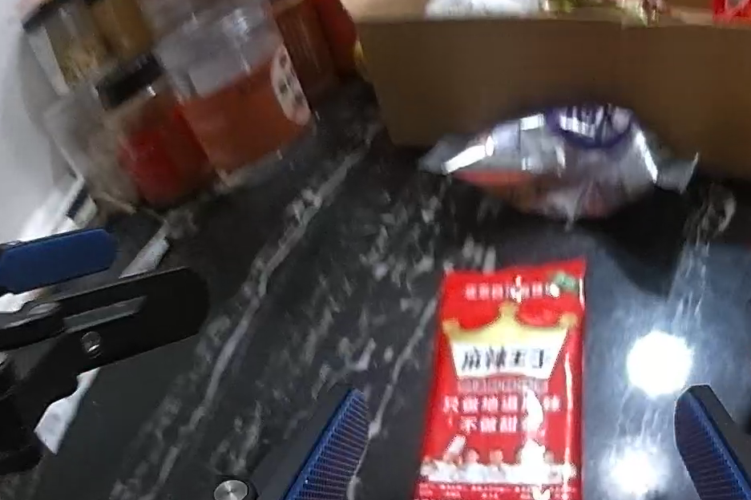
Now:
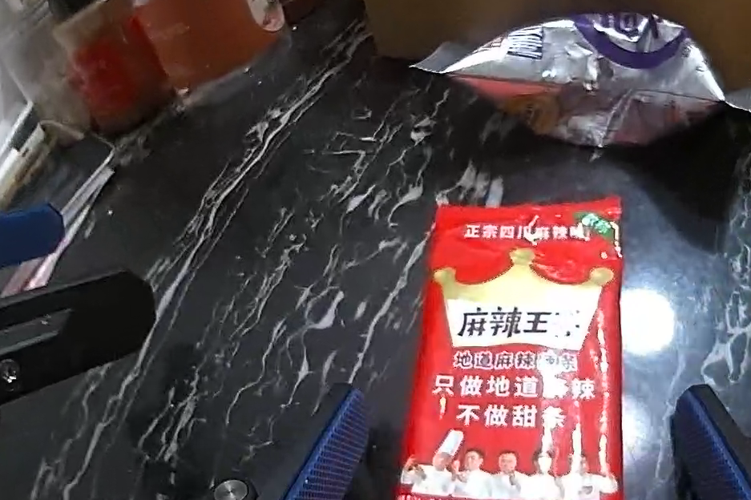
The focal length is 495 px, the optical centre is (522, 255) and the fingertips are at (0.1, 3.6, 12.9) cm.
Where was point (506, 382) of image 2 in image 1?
[495, 401]
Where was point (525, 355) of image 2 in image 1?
[509, 381]
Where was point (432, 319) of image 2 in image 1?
[441, 358]
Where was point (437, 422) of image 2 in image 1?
[446, 430]
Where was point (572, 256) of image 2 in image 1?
[546, 307]
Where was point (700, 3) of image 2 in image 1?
[650, 87]
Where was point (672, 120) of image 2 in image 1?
[623, 197]
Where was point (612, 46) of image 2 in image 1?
[576, 139]
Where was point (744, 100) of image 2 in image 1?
[679, 176]
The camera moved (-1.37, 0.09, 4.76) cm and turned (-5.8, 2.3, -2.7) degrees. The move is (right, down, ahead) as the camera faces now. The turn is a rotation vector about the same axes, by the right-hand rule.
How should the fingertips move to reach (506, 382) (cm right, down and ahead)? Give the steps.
Same point in image 1: (495, 401)
Lens distortion: small
With the camera's turn undone = (495, 401) rotated by (5.8, -2.3, 2.7) degrees = (470, 346)
Disparity in x = 470 − 506 = -36 px
Pixels from centre = 470 − 522 = -52 px
Depth = (focal length × move right − pixels from centre × move ahead) ÷ disparity = (495 × (-1.37) − (-52) × 4.76) ÷ (-36) = (-678.15 − (-247.52)) ÷ (-36) = -430.63 ÷ (-36) = 12.0 cm
Right of the camera = (x − centre x) × depth ÷ focal length = (506 − 522) × 12.0 ÷ 495 = -0.4 cm
Down from the camera = (y − centre y) × depth ÷ focal length = (382 − 255) × 12.0 ÷ 495 = 3.1 cm
From the fingertips = (right, down, depth) − fingertips = (-0.4, 3.1, 12.0) − (0.1, 3.6, 12.9) = (-0.5, -0.5, -0.9) cm
Is that point where the fingertips would close? yes
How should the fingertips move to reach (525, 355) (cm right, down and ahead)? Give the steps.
Same point in image 1: (509, 381)
Lens distortion: small
With the camera's turn undone = (509, 381) rotated by (5.8, -2.3, 2.7) degrees = (485, 328)
Disparity in x = 485 − 525 = -40 px
Pixels from centre = 485 − 522 = -37 px
Depth = (focal length × move right − pixels from centre × move ahead) ÷ disparity = (495 × (-1.37) − (-37) × 4.76) ÷ (-40) = (-678.15 − (-176.12)) ÷ (-40) = -502.03 ÷ (-40) = 12.6 cm
Right of the camera = (x − centre x) × depth ÷ focal length = (525 − 522) × 12.6 ÷ 495 = 0.1 cm
Down from the camera = (y − centre y) × depth ÷ focal length = (355 − 255) × 12.6 ÷ 495 = 2.5 cm
From the fingertips = (right, down, depth) − fingertips = (0.1, 2.5, 12.6) − (0.1, 3.6, 12.9) = (0.0, -1.1, -0.3) cm
Is that point where the fingertips would close? maybe
